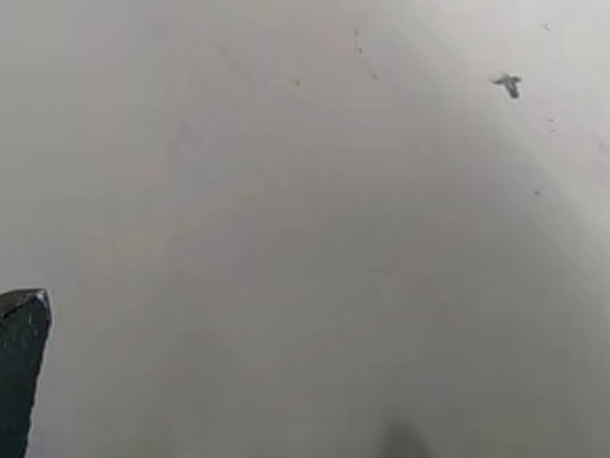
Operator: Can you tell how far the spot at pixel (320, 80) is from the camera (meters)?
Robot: about 0.172 meters
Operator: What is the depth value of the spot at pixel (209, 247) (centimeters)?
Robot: about 13.7 centimeters
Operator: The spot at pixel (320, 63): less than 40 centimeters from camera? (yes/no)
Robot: yes
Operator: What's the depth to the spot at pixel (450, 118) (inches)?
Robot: about 6.7 inches
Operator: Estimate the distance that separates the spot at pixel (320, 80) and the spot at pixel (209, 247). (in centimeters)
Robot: about 5.2 centimeters
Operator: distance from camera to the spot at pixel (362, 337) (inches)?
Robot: about 5.1 inches
